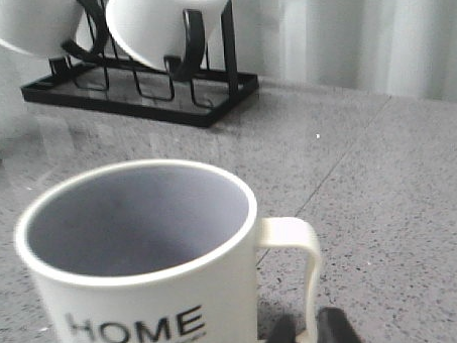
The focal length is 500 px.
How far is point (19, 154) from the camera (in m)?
0.422
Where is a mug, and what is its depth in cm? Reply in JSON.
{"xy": [138, 249], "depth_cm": 21.6}
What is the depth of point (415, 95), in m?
0.591
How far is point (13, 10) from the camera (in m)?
0.446
